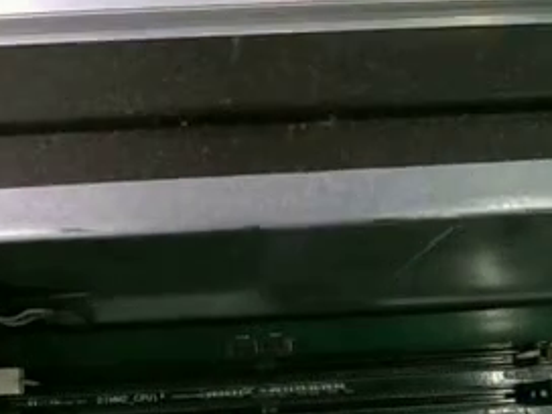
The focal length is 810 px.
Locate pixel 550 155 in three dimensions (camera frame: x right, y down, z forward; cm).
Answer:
(2.6, -0.5, 7.6)

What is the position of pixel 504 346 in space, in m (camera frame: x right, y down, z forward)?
(0.061, 0.038, 0.219)

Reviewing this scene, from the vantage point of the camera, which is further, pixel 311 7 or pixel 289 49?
pixel 311 7

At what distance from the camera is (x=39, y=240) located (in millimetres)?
72

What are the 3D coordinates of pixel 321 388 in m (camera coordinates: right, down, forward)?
(0.012, 0.048, 0.214)

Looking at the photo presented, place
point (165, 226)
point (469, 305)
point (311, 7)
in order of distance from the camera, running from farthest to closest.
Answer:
point (311, 7) → point (469, 305) → point (165, 226)

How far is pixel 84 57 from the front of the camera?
0.242 ft

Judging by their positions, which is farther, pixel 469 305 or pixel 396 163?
pixel 469 305

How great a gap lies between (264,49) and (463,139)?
0.020 meters

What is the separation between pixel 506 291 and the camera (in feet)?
0.682

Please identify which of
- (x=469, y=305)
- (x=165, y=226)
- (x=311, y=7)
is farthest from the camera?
(x=311, y=7)

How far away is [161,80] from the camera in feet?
0.242

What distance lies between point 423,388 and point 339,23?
12.3cm

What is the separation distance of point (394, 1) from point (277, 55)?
20.6 cm

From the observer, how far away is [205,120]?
2.93 inches

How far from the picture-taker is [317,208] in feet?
0.242

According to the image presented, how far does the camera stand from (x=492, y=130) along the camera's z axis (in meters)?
0.077

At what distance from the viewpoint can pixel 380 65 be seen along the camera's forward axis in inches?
2.99

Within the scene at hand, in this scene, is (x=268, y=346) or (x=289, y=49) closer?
(x=289, y=49)

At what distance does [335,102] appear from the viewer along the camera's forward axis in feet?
0.245

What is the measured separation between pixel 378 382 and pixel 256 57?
0.155 metres
